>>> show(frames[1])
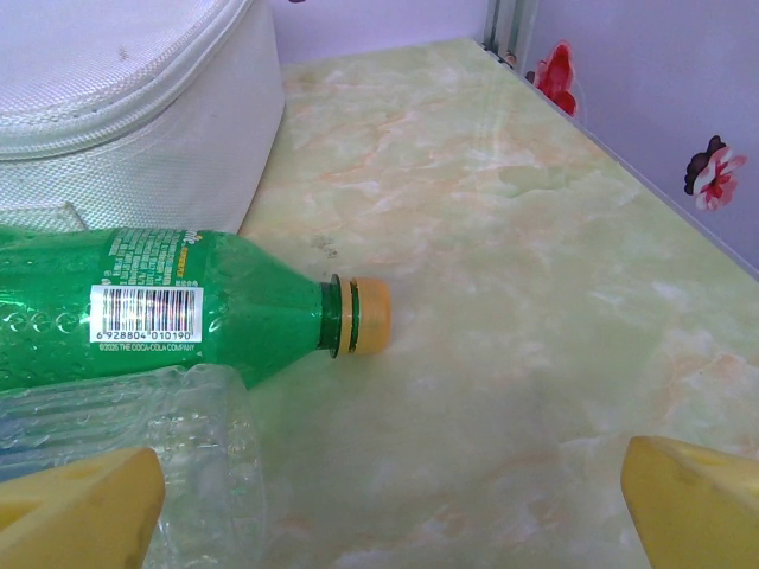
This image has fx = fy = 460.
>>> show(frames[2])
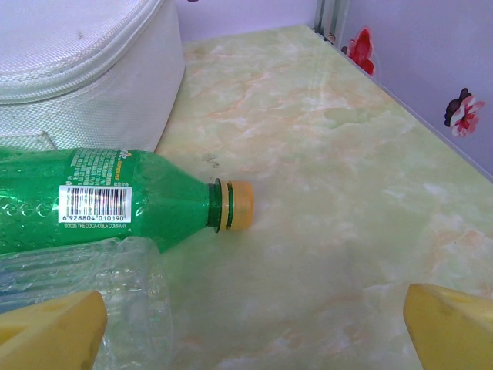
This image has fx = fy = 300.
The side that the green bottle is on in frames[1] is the left.
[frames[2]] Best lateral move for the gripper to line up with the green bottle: left.
